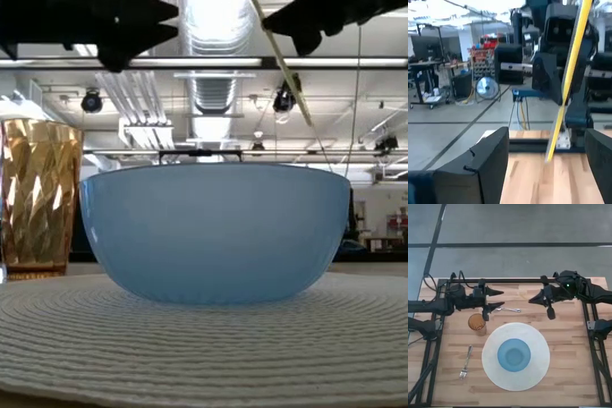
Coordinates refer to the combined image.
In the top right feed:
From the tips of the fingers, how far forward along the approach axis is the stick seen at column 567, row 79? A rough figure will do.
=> 0.11 meters.
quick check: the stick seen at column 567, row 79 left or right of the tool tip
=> Right.
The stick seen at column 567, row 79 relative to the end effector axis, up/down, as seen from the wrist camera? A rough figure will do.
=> 0.01 meters up.
